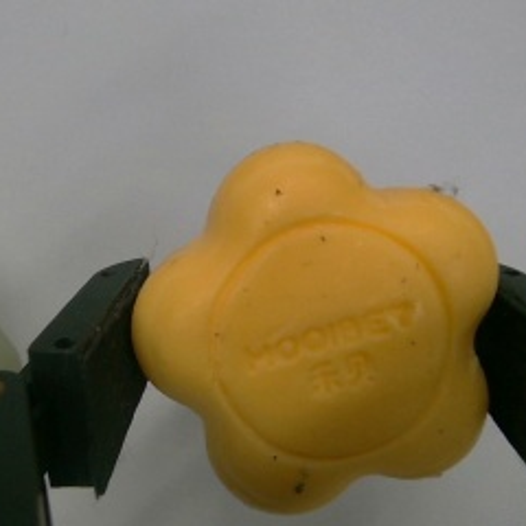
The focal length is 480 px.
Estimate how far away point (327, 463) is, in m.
0.073
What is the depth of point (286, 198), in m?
0.070
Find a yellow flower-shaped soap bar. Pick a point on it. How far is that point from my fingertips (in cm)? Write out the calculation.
Where the fingertips would meet: at (292, 294), depth ≈ 11.4 cm
Yellow flower-shaped soap bar: at (307, 314), depth ≈ 6.9 cm
Ahead = object depth - fingertip depth = 6.9 - 11.4 = -4.5 cm
Right of the fingertips ≈ -0.1 cm
Down from the fingertips ≈ 0.0 cm
Distance = sqrt(ahead^2 + right^2 + down^2) = sqrt((-4.5)^2 + (-0.1)^2 + 0.0^2) = 4.5 cm
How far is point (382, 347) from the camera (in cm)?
7.0
